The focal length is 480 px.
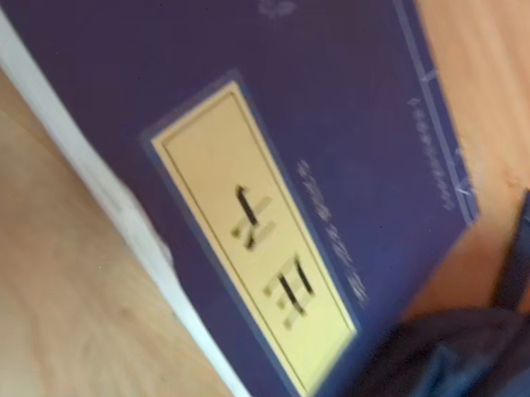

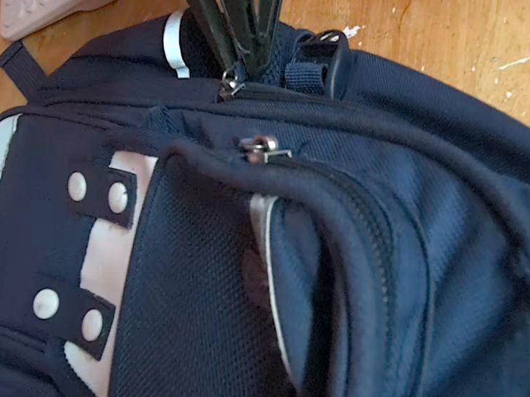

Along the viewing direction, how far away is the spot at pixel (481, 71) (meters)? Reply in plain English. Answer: The spot at pixel (481, 71) is at a depth of 0.275 m.
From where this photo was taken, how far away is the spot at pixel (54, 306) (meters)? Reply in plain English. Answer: The distance from the camera to the spot at pixel (54, 306) is 0.263 m.
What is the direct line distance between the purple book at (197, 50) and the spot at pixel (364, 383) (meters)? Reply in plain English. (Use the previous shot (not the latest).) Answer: The real-world distance between the purple book at (197, 50) and the spot at pixel (364, 383) is approximately 0.120 m.
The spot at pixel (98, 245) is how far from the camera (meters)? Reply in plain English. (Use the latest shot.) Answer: The spot at pixel (98, 245) is at a depth of 0.257 m.
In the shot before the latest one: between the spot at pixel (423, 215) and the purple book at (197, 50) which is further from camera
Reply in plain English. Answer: Out of the spot at pixel (423, 215) and the purple book at (197, 50), the one further from the camera is the spot at pixel (423, 215).
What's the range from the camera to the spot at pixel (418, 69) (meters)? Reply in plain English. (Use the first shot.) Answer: The spot at pixel (418, 69) lies at roughly 0.185 m from the camera.
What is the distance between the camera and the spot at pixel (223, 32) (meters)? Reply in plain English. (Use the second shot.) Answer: The z-distance from the camera to the spot at pixel (223, 32) is 0.208 m.
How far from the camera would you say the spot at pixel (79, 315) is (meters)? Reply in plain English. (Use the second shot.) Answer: The spot at pixel (79, 315) appears at a camera distance of 0.253 m.
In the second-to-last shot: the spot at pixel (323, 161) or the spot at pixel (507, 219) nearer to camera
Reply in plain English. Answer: From the camera's viewpoint, the closer of the spot at pixel (323, 161) and the spot at pixel (507, 219) is the spot at pixel (323, 161).
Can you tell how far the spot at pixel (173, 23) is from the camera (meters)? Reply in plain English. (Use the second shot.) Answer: The scene depth at the spot at pixel (173, 23) is 0.275 m.
